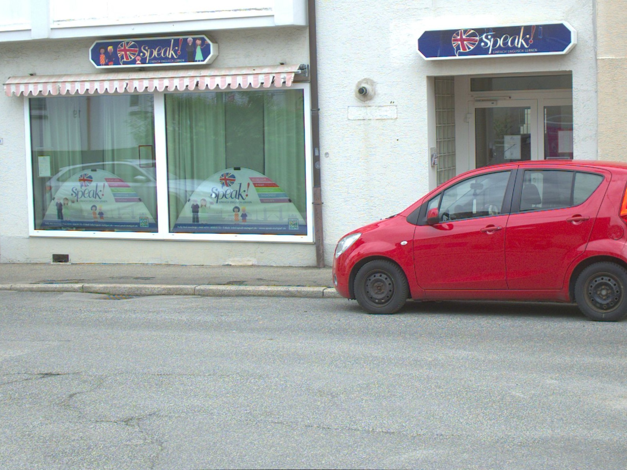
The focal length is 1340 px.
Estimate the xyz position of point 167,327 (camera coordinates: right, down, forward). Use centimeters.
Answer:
(-151, 95, 1393)

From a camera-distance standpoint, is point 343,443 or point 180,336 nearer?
point 343,443

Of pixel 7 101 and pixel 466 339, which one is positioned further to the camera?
pixel 7 101

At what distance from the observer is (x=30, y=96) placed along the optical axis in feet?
65.6

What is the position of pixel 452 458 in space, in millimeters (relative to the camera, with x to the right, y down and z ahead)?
(790, 1271, 7685)

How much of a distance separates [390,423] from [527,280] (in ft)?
16.0

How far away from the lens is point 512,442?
8097 mm

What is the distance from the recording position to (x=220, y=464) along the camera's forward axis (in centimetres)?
767

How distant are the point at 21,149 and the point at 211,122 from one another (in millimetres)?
3267

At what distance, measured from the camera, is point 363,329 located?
13.1m

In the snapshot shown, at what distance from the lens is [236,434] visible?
855cm

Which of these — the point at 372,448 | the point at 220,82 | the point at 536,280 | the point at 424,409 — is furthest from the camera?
the point at 220,82

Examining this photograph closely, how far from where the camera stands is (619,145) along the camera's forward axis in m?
16.4

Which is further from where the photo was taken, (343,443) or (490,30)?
(490,30)

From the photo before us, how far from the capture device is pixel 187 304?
16084 millimetres

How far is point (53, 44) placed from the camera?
19925mm

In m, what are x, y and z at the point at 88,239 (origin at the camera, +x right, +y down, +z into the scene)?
(-3.35, 0.07, 20.00)

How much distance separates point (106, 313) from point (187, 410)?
6053 mm

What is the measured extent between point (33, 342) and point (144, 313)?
236cm

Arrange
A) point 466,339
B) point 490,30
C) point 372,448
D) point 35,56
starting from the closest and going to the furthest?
point 372,448, point 466,339, point 490,30, point 35,56

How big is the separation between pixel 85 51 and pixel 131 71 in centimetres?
87

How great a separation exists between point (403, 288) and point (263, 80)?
5.25 m

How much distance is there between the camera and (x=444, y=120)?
17.6 meters
